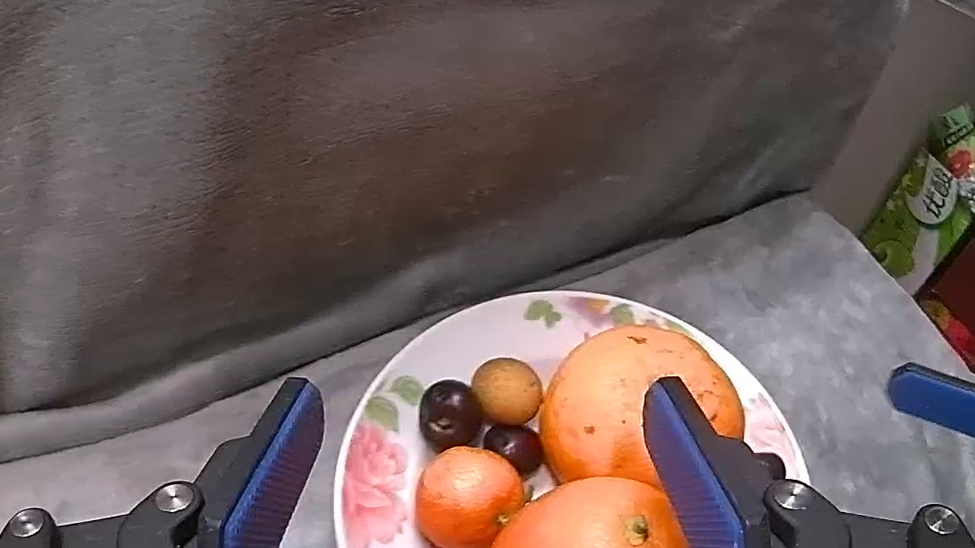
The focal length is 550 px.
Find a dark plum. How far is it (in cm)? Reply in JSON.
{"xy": [451, 415], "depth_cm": 18.0}
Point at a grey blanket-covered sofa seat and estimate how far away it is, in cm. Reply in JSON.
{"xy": [142, 123], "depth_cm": 12.0}
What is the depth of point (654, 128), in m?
0.238
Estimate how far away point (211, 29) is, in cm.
11.4
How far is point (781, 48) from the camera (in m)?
0.242
